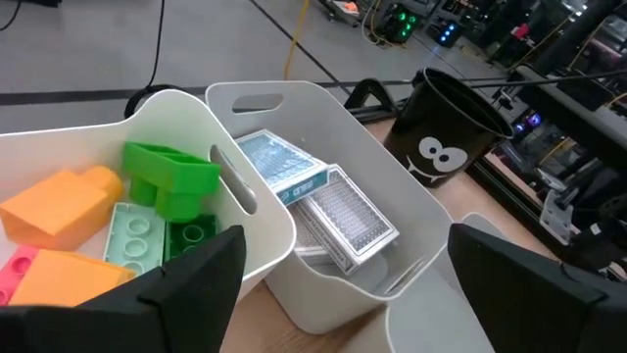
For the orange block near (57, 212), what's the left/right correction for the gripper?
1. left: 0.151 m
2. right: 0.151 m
1. left: 0.151 m

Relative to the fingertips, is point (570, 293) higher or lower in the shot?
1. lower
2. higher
1. lower

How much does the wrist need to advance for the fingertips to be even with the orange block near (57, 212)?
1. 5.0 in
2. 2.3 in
2. 2.3 in

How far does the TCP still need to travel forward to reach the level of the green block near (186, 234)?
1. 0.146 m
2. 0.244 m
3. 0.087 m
3. 0.087 m

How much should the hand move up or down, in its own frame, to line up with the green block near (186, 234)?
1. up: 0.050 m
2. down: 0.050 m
2. down: 0.050 m

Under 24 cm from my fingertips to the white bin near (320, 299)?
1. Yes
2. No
1. Yes

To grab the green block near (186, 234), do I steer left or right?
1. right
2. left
2. left

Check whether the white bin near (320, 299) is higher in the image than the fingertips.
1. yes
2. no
2. no

